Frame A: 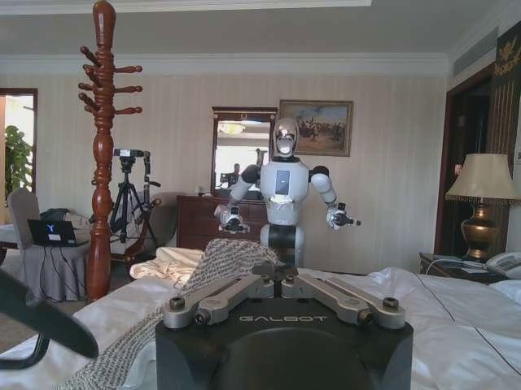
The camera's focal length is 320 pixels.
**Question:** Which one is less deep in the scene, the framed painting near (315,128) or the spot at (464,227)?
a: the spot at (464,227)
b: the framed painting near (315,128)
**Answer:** a

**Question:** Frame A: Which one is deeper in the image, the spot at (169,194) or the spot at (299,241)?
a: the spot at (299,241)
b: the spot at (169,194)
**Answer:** b

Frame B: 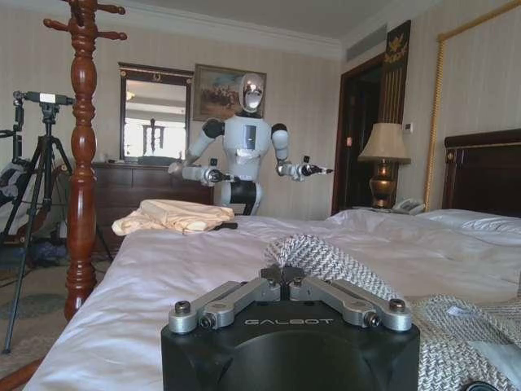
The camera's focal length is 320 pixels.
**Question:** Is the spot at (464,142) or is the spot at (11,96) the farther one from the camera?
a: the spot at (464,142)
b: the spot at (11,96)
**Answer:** b

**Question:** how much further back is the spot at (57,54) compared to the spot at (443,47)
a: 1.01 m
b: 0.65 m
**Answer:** b

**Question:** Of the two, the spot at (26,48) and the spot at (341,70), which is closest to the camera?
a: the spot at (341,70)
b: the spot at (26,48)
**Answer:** b

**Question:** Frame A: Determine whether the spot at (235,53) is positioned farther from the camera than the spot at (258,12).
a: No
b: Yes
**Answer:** b

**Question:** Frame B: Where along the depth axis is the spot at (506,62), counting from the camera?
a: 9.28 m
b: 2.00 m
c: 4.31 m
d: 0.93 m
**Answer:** b

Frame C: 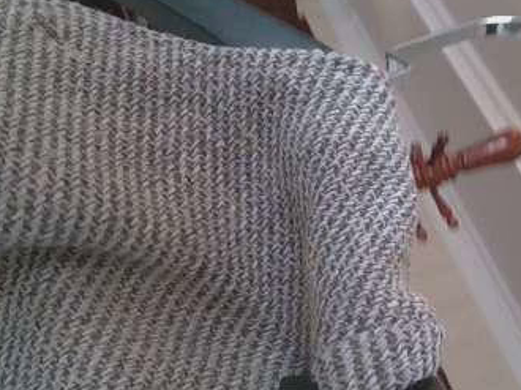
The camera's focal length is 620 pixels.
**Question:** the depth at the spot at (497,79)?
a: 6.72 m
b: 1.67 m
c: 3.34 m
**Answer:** c

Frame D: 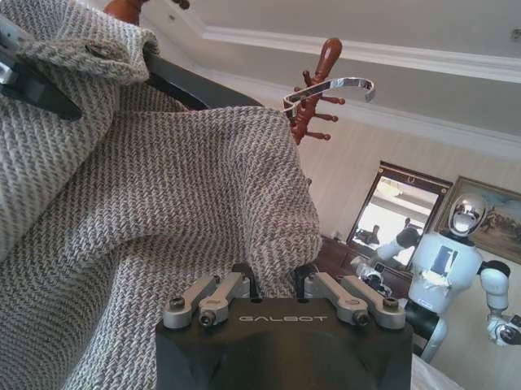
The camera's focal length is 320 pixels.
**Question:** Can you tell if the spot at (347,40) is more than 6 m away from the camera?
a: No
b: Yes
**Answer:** a

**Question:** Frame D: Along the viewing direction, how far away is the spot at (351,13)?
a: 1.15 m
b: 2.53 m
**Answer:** b

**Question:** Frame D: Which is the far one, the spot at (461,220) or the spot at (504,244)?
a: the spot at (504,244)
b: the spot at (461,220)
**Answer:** a

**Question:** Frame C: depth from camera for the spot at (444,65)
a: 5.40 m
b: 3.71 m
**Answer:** b

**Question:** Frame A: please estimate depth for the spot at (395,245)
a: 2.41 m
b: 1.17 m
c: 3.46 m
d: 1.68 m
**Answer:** c

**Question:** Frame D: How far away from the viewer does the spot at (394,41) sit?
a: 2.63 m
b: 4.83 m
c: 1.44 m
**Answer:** a

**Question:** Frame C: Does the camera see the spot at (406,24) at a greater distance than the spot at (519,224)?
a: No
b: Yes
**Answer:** b

